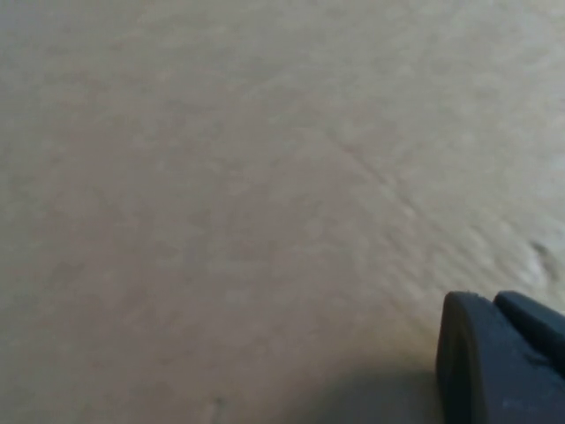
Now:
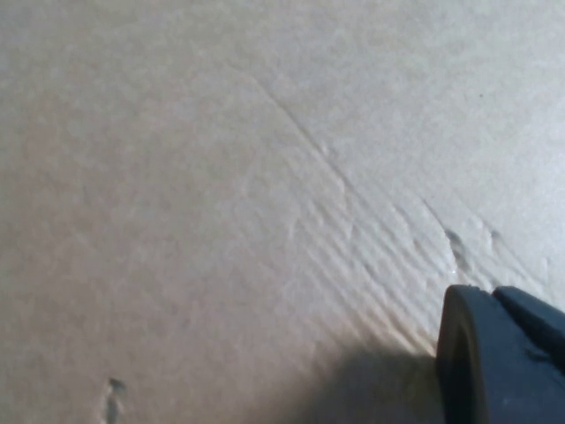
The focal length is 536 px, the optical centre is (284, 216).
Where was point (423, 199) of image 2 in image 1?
[502, 214]
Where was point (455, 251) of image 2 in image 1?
[544, 263]
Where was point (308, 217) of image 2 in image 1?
[378, 248]
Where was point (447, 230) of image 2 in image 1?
[531, 242]
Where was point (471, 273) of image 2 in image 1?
[563, 284]
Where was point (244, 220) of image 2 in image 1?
[316, 257]
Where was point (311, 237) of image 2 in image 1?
[381, 265]
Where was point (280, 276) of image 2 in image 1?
[351, 305]
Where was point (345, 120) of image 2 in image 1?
[413, 152]
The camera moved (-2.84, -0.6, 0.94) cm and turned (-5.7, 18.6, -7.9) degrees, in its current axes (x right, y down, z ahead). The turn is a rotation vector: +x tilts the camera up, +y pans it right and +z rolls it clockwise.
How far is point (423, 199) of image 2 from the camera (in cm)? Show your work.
Same point in image 1: (502, 214)
Lens distortion: small
With the camera's turn undone = (502, 214) rotated by (5.7, -18.6, 7.9) degrees = (320, 179)
Shift in x = 320 - 423 = -103 px
Pixels from centre = 320 - 284 = 36 px
Depth = (focal length · move right - pixels from centre · move ahead) / shift = (536 · (-2.84) - 36 · 0.94) / (-103) = (-1522.24 - 33.84) / (-103) = -1556.08 / (-103) = 15.1 cm
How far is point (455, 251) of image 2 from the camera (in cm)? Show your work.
Same point in image 1: (544, 263)
Lens distortion: small
With the camera's turn undone = (544, 263) rotated by (5.7, -18.6, 7.9) degrees = (348, 228)
Shift in x = 348 - 455 = -107 px
Pixels from centre = 348 - 284 = 64 px
Depth = (focal length · move right - pixels from centre · move ahead) / shift = (536 · (-2.84) - 64 · 0.94) / (-107) = (-1522.24 - 60.16) / (-107) = -1582.4 / (-107) = 14.8 cm
